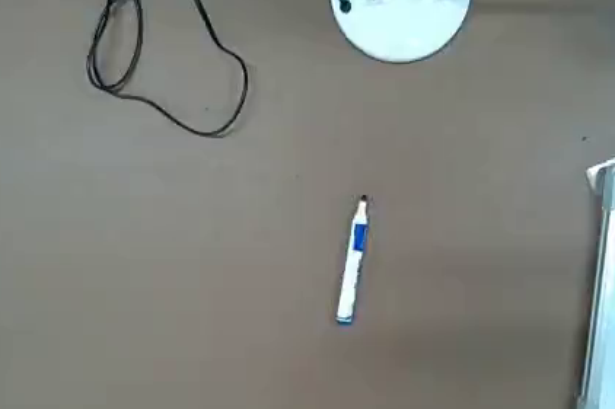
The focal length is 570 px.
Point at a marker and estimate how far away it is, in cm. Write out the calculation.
Pixel: (350, 259)
Edge pixels: (343, 324), (365, 195)
Size in pixels = √((365 − 343)² + (324 − 195)²) = 131 px
Real size ≈ 13.8 cm
Distance from the camera = focal length × real size / size in pixels = 570 × 13.8 / 131 = 60.0 cm
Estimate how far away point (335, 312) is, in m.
0.61
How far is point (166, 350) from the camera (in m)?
0.61
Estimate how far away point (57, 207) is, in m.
0.59
